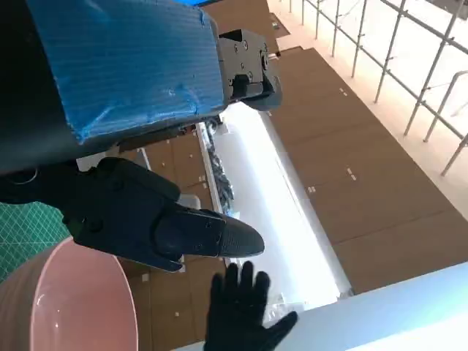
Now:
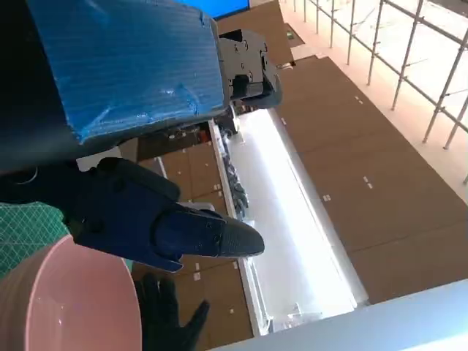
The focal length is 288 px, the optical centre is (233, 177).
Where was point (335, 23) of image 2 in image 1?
[320, 14]
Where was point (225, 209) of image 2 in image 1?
[210, 201]
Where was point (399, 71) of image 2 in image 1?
[383, 64]
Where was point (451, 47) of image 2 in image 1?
[433, 41]
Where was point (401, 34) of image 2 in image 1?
[385, 27]
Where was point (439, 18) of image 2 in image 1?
[422, 12]
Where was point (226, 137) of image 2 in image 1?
[210, 127]
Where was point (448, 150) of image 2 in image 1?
[428, 143]
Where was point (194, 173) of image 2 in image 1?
[178, 165]
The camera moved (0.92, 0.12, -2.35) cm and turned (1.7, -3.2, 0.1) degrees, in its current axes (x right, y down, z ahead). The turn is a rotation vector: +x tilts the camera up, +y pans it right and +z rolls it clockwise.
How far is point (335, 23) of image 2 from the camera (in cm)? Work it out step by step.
Same point in image 1: (320, 14)
Lens distortion: small
With the camera's turn undone = (320, 14) rotated by (-1.7, 3.2, -0.1) degrees = (336, 22)
Disparity in x = 336 - 335 = 1 px, too small to triangulate
Depth ≈ 407.0 cm
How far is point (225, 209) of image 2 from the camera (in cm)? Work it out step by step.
Same point in image 1: (210, 201)
Lens distortion: small
With the camera's turn undone = (210, 201) rotated by (-1.7, 3.2, -0.1) degrees = (226, 210)
Disparity in x = 226 - 225 = 1 px, too small to triangulate
Depth ≈ 230.3 cm
